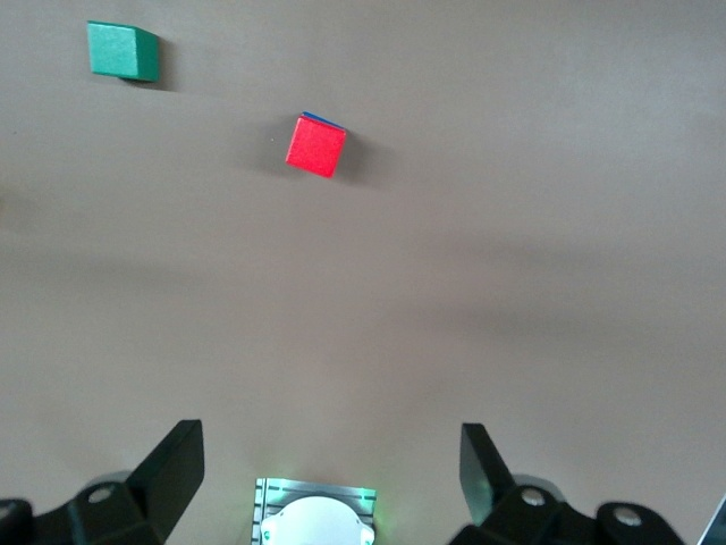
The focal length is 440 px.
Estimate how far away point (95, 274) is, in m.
0.58
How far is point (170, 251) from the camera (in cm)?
57.2
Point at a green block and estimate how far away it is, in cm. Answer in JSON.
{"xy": [121, 50], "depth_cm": 44.9}
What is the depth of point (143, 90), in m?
0.51
